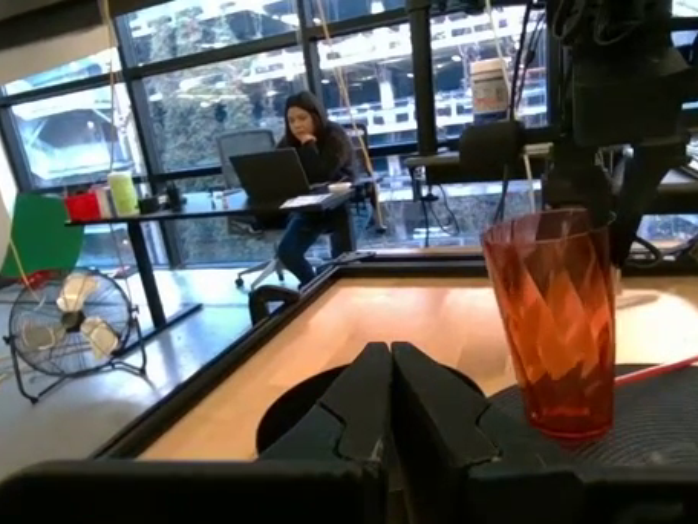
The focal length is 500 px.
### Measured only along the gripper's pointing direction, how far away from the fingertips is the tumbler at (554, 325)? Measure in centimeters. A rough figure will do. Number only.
21

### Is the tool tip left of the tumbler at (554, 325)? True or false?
true

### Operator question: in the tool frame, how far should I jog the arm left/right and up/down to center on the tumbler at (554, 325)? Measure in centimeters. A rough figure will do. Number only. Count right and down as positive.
(13, 9)

